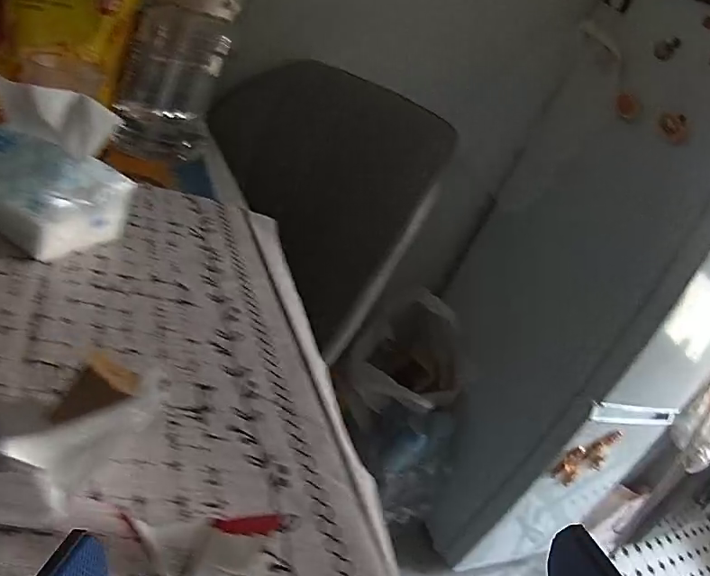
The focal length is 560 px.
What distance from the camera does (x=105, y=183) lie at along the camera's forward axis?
0.38 m

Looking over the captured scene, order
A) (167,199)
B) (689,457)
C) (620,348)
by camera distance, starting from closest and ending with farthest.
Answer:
(167,199), (620,348), (689,457)

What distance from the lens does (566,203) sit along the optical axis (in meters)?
1.13

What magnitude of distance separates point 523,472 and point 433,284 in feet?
1.70

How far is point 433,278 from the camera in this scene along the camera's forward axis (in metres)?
1.38

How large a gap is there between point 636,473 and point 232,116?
4.844ft

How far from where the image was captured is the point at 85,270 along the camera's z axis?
363 millimetres

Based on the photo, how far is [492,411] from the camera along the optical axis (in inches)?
47.47

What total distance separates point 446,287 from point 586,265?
41.1 cm

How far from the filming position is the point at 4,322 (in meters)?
0.28

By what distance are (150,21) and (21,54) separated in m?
0.17

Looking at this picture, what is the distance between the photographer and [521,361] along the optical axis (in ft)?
3.82

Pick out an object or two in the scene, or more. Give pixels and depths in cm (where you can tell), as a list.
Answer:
- crumpled white wrapper (92, 433): 17.7 cm
- yellow bag (74, 1): 55.4 cm
- tissue pack (38, 199): 33.6 cm
- clear jar (182, 64)

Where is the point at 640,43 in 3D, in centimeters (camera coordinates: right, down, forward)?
(61.0, -55.0, 100.2)

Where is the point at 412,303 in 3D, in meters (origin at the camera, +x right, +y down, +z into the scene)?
(0.132, 0.035, 1.284)

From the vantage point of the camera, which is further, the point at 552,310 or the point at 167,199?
the point at 552,310

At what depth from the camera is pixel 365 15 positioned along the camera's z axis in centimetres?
98.6

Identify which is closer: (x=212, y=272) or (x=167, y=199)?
(x=212, y=272)
